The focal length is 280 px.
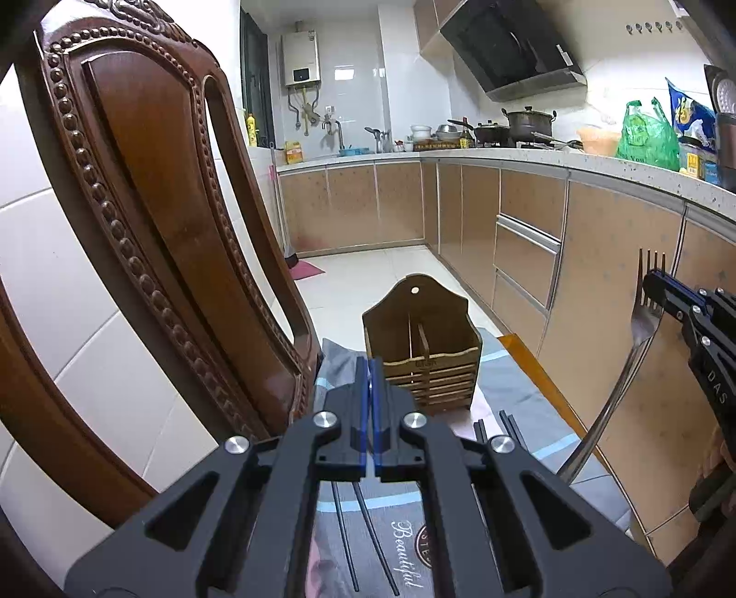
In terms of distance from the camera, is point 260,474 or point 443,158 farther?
point 443,158

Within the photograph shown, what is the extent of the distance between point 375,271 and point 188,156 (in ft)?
5.867

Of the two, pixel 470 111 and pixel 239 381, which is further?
pixel 470 111

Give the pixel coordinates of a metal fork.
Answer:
(644, 313)

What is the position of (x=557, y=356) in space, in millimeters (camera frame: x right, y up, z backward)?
(637, -217, -783)

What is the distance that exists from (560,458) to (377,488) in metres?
0.244

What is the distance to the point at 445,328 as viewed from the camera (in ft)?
1.230

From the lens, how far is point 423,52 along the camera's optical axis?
1747 mm

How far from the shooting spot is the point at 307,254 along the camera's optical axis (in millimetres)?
2342

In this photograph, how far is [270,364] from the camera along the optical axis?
0.946ft

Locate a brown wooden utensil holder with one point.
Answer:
(421,350)

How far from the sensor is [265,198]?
164.8 cm

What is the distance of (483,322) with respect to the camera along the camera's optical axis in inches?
50.77

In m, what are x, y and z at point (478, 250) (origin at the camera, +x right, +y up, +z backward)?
(0.552, 0.211, -1.336)

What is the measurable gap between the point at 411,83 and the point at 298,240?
5.537 ft

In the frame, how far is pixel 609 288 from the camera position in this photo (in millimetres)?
531

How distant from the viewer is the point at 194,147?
8.84 inches

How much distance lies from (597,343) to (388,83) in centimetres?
236.2

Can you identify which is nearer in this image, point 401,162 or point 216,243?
point 216,243
